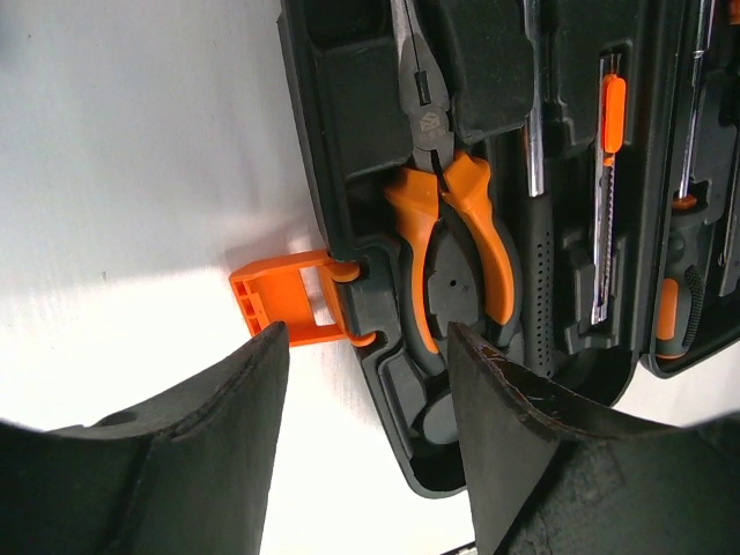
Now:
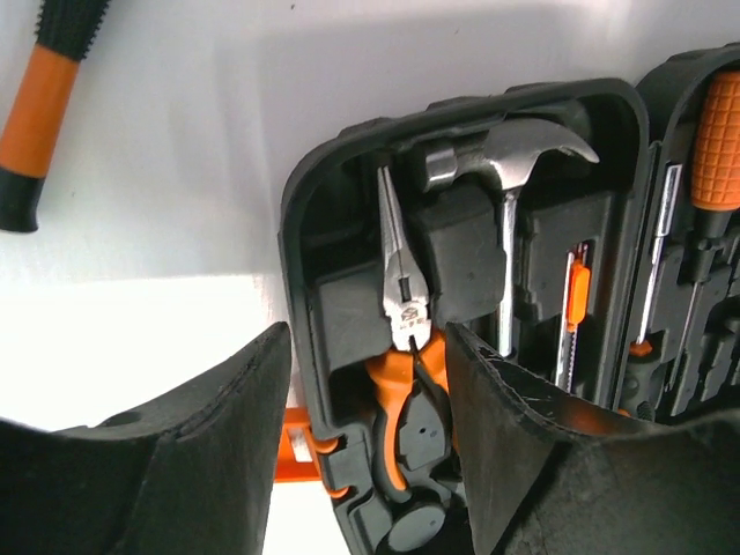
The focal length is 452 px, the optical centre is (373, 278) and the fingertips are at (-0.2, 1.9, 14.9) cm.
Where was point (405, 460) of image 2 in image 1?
[435, 322]
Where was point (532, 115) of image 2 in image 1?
out of view
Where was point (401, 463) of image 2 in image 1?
[432, 324]
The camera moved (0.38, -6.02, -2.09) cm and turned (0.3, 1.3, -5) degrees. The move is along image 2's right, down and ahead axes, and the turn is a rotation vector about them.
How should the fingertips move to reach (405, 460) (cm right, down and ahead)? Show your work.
Same point in image 1: (435, 322)
Lens distortion: small
With the camera's turn undone = (435, 322) rotated by (-0.3, -1.3, 5) degrees = (420, 329)
Parallax in y = 329 - 460 = -131 px
Pixels from centre = 329 - 278 = 51 px
Depth = (focal length · move down - pixels from centre · move ahead) / parallax = (452 · (-6.02) - 51 · (-2.09)) / (-131) = (-2721.04 - (-106.59)) / (-131) = -2614.45 / (-131) = 20.0 cm
Right of the camera = (x - centre x) · depth / focal length = (405 - 373) · 20.0 / 452 = 1.4 cm
Down from the camera = (y - centre y) · depth / focal length = (460 - 278) · 20.0 / 452 = 8.1 cm
Offset = (right, down, depth) - fingertips = (1.4, 8.1, 20.0) - (-0.2, 1.9, 14.9) = (1.6, 6.2, 5.1) cm
If I closed now, would that point be between the fingertips? no
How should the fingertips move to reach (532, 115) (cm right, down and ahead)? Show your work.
Same point in image 1: out of view, so can't triangulate
Depth by eye ≈ 16.1 cm
Right of the camera = (x - centre x) · depth / focal length = (532 - 373) · 16.1 / 452 = 5.7 cm
Down from the camera = (y - centre y) · depth / focal length = (115 - 278) · 16.1 / 452 = -5.8 cm
Offset = (right, down, depth) - fingertips = (5.7, -5.8, 16.1) - (-0.2, 1.9, 14.9) = (5.9, -7.7, 1.2) cm
If I closed now, would that point be between the fingertips? no
